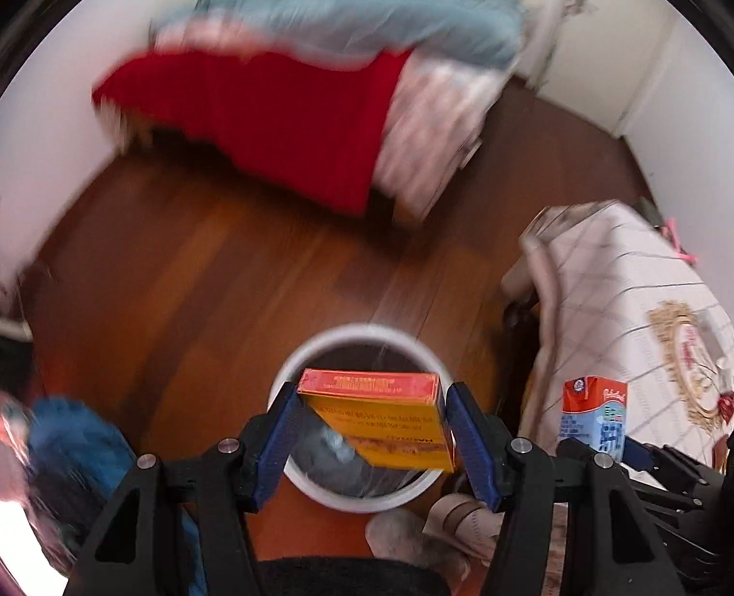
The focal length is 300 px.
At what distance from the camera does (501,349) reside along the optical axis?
0.697 metres

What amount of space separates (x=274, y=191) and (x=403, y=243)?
45.3cm

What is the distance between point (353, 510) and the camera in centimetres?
30.4

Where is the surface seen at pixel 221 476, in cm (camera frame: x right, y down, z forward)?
(-3.9, 4.7, 6.1)

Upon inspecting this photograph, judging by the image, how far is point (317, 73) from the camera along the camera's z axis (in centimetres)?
48.4

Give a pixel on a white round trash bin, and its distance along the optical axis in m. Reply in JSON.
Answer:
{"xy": [318, 349], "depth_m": 0.397}

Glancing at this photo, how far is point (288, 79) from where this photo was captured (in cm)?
51.3

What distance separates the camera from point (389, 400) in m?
0.108

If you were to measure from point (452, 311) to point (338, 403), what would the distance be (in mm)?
661

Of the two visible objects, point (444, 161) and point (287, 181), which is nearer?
point (444, 161)

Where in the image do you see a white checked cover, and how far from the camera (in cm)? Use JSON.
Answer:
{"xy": [628, 291], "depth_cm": 28.1}

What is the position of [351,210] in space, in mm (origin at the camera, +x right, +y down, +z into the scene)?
(-40, -226, 750)

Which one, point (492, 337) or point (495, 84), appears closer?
point (495, 84)

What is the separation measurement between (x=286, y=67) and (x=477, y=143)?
0.443 meters

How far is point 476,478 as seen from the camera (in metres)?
0.075

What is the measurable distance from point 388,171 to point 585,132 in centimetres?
199.4

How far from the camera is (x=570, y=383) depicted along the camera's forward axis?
304mm

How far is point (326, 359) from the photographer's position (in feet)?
1.423

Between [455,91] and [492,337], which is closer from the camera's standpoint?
[455,91]
